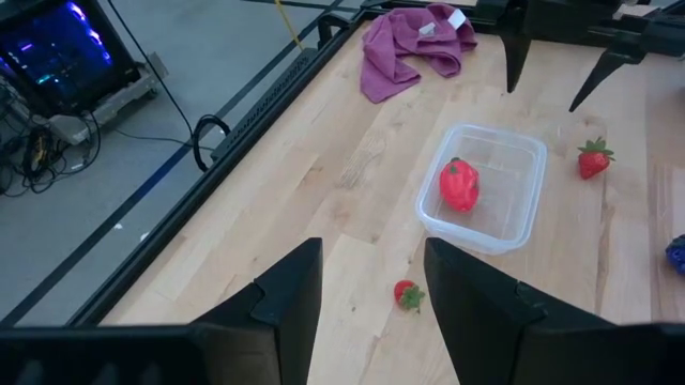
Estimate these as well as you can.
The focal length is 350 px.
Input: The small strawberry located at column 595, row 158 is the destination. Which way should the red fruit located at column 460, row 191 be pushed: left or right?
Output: right
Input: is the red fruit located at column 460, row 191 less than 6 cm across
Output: Yes.
